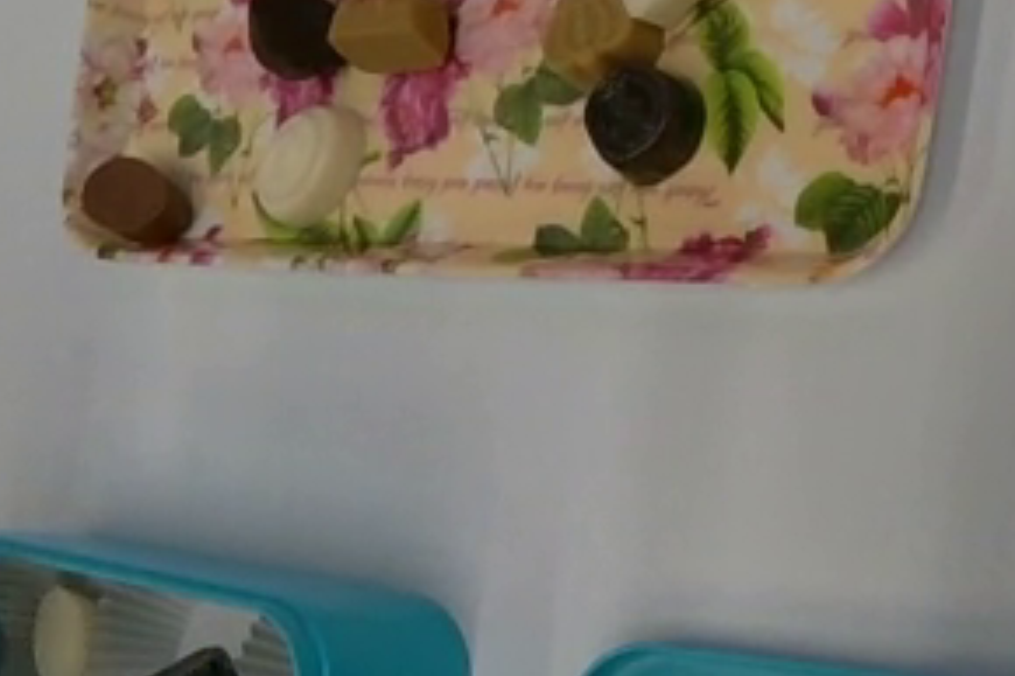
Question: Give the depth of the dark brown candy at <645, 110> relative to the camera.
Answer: It's about 32.2 centimeters away.

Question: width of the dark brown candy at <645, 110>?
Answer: Maybe 2.7 centimeters.

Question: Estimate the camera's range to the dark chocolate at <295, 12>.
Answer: Approximately 38.4 centimeters.

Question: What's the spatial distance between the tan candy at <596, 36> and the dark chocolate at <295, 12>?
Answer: Roughly 10.8 centimeters.

